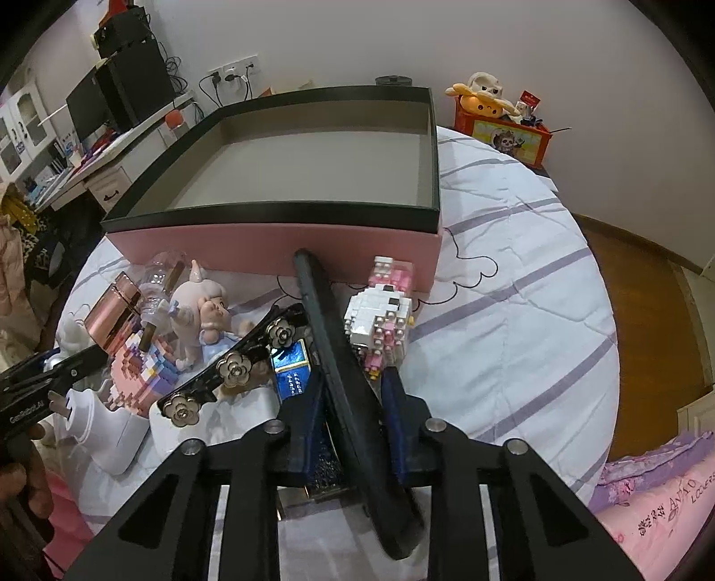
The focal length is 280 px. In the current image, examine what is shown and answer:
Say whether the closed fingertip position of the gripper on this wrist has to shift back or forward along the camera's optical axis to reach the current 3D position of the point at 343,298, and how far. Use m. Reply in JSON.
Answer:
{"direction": "forward", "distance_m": 0.034}

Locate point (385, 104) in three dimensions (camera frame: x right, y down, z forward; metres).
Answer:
(0.038, -0.230, 0.252)

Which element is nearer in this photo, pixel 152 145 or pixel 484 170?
pixel 484 170

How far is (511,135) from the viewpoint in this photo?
675 mm

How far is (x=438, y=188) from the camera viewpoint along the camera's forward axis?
0.123 metres

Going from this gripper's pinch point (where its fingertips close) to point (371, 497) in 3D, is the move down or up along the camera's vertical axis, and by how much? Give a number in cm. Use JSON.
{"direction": "down", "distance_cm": 2.8}

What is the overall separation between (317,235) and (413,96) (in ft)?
0.776

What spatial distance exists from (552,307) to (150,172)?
37.8cm

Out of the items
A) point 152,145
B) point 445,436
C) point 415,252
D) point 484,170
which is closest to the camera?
point 445,436

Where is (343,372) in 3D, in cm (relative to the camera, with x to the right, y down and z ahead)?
(-0.3, 2.5, 10.1)

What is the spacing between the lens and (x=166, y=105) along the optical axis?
2.383 feet

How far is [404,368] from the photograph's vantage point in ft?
0.451

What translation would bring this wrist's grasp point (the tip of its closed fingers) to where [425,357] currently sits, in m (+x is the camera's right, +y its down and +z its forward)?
(0.037, -0.010, 0.010)

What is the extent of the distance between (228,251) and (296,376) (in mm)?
100

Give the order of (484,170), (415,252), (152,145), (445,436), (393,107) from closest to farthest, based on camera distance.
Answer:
(445,436) < (415,252) < (484,170) < (393,107) < (152,145)

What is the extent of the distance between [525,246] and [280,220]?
0.546 ft

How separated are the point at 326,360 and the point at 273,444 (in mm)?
42

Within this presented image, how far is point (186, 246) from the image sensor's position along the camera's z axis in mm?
168

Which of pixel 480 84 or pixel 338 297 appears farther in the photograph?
pixel 480 84

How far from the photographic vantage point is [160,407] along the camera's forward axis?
0.090m

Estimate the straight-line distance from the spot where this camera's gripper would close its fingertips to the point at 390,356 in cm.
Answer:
2.4

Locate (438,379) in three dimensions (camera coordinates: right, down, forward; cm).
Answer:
(4.4, 3.7, 13.2)

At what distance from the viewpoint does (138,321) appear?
0.150m

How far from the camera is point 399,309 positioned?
4.65 inches

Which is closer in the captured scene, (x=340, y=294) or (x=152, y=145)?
(x=340, y=294)

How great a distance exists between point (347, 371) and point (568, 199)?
155.2 cm

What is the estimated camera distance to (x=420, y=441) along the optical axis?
0.240 ft
